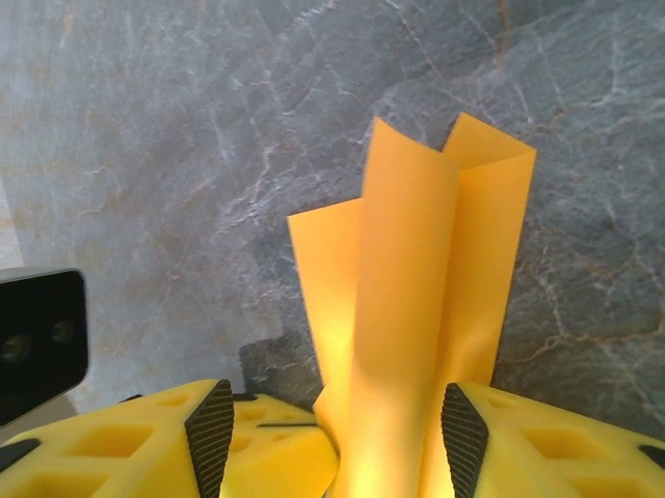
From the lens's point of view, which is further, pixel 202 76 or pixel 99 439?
pixel 202 76

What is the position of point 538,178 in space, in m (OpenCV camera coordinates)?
(0.038, -0.013, 0.077)

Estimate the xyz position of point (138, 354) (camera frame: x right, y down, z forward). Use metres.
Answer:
(-0.131, 0.072, 0.266)

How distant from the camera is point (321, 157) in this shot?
0.115 meters

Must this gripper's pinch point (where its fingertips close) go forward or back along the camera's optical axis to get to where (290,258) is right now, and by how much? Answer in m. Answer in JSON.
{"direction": "forward", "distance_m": 0.041}

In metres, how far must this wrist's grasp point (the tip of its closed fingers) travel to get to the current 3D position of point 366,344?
0.017

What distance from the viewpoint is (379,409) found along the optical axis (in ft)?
0.352

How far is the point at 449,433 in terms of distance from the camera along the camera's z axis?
0.088 meters

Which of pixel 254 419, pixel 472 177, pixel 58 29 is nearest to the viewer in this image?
pixel 472 177

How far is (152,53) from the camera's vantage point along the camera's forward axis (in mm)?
170

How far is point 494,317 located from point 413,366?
2.4cm

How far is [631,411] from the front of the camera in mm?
74

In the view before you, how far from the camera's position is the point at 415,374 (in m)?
0.100

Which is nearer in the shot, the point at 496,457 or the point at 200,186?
the point at 496,457

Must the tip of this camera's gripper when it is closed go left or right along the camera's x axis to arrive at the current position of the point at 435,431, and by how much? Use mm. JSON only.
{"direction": "right", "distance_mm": 25}

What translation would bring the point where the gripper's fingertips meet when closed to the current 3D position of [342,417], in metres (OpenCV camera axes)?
(0.001, 0.018, 0.033)

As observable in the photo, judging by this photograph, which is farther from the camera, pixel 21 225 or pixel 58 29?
pixel 21 225

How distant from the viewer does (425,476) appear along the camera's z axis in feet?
0.355

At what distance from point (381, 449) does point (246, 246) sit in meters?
0.083

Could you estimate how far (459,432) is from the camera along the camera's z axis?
0.081 m

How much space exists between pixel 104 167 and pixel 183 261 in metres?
0.098

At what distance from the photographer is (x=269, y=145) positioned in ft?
0.426

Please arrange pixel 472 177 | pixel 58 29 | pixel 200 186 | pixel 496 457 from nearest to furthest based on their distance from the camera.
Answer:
pixel 496 457, pixel 472 177, pixel 200 186, pixel 58 29

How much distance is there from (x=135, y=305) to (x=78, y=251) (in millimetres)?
109

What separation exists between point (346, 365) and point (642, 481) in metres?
0.079

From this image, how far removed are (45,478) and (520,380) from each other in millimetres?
86

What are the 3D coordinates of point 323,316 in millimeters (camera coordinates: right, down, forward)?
(-4, 22, 127)
